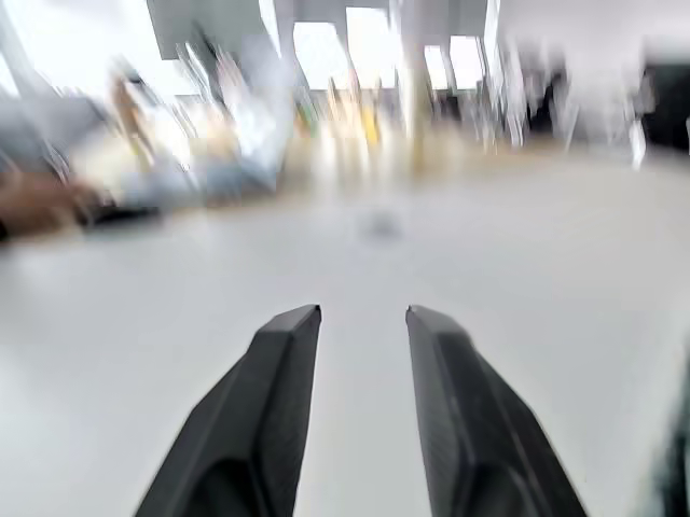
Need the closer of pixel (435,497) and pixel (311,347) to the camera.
Pixel (435,497), by the look of it.
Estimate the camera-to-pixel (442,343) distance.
Depth: 7.1 centimetres.
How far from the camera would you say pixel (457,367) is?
Depth: 6.6 centimetres.
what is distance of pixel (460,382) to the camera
The camera is 6.3 centimetres from pixel (460,382).
